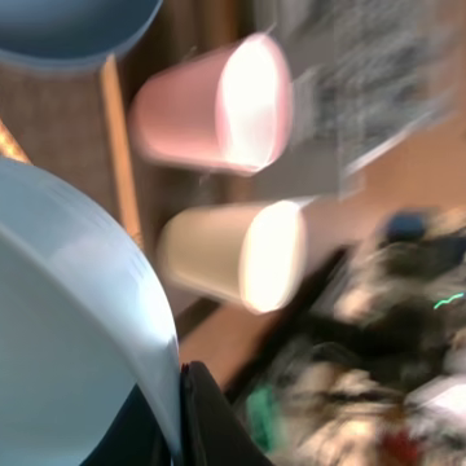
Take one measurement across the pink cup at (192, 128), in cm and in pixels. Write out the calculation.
Actual span ≈ 11.1 cm
Edges: (139, 150), (291, 88)
Span in pixels = sqrt((291 - 139)^2 + (150 - 88)^2) = 164 px
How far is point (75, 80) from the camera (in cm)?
25.4
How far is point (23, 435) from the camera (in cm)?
12.9
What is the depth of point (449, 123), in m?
0.794
